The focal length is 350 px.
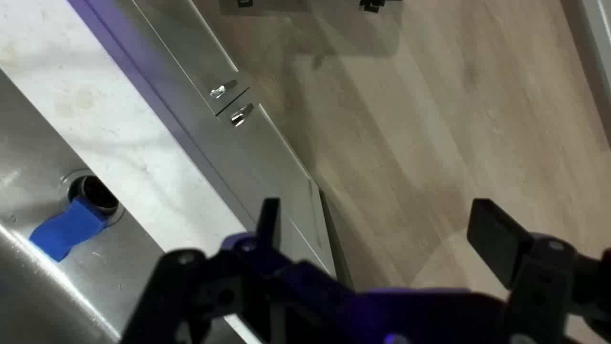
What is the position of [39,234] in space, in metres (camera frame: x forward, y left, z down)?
(0.640, 0.490, 0.112)

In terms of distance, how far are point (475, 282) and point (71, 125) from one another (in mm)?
1649

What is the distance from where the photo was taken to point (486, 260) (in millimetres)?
146

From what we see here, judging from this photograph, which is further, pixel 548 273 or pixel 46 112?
pixel 46 112

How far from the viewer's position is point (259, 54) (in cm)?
122.3

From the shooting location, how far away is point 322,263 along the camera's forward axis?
70.3 cm

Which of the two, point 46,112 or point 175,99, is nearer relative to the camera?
point 46,112

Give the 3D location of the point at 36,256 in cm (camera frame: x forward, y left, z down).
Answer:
(66.7, 51.7, 15.9)

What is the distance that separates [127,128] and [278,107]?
0.946m

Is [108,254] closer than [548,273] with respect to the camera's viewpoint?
No

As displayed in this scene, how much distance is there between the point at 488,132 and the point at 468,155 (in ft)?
0.362

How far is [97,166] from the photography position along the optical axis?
1.243 feet

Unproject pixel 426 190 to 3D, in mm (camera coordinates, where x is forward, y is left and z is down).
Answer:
(1414, -478, 69)

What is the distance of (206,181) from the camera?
392 mm

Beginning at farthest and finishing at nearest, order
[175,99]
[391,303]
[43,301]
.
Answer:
[43,301], [175,99], [391,303]

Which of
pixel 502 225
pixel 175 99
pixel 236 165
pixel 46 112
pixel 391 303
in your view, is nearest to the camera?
pixel 391 303

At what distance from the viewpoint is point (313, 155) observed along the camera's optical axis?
1.360 metres

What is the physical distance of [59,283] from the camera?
684mm

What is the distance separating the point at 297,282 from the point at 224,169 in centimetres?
38.9

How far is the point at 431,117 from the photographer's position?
1.315 meters

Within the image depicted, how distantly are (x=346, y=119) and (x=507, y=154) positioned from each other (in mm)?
648

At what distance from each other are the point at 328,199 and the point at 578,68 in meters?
1.031

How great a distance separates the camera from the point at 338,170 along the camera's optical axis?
1384mm
